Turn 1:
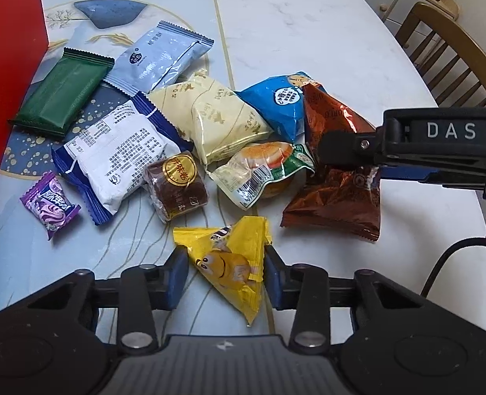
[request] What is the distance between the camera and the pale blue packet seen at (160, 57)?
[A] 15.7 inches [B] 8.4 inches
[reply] B
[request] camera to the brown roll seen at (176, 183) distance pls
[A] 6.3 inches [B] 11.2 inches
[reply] A
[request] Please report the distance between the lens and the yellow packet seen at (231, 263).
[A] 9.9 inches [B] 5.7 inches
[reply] B
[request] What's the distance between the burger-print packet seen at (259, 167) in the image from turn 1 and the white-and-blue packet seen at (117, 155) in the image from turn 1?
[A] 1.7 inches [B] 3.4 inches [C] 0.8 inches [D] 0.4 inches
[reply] B
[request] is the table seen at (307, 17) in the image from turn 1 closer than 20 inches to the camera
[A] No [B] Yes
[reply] B
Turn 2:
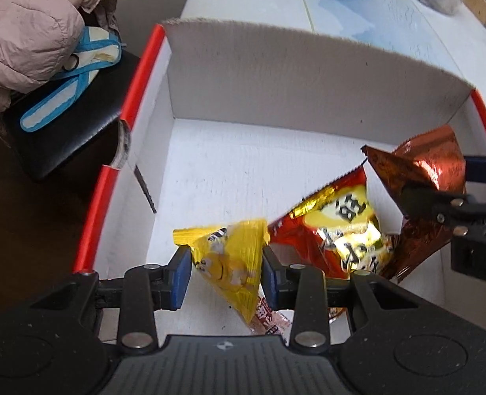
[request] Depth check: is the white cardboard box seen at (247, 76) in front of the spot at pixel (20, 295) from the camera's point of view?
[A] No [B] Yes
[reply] B
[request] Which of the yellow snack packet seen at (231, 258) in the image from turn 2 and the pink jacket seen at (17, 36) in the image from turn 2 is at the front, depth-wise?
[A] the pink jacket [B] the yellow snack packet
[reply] B
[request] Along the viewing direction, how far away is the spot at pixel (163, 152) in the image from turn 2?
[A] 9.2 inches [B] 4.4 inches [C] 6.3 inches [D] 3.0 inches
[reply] A
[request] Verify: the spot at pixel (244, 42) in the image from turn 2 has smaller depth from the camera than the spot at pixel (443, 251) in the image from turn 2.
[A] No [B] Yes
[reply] B
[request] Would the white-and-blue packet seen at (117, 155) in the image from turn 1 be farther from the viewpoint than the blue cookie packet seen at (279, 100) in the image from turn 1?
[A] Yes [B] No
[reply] B
